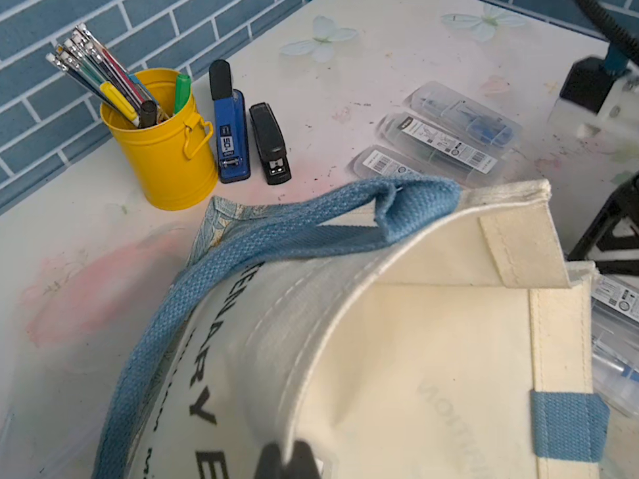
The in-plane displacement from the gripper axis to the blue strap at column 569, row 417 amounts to 143 millimeters to the right and 103 millimeters down.
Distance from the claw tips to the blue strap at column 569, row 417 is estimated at 197 millimeters.
